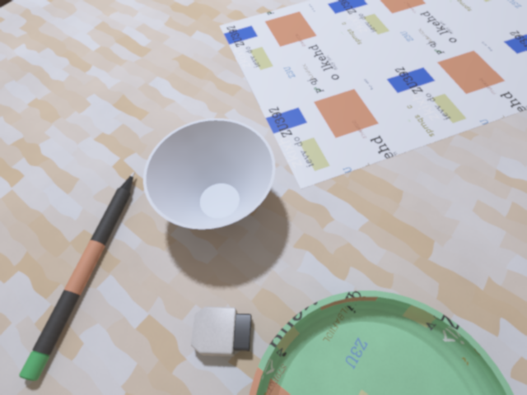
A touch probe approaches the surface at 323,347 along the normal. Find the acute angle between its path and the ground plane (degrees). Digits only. 90
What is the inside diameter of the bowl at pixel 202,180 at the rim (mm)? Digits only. 81
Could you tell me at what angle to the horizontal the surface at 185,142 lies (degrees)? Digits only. 59
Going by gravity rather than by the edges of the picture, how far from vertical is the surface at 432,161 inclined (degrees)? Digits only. 90
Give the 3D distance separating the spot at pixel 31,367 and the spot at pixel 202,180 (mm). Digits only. 154
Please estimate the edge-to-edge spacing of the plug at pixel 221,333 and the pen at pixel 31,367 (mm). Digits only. 79
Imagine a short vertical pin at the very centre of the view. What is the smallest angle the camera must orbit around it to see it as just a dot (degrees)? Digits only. 30
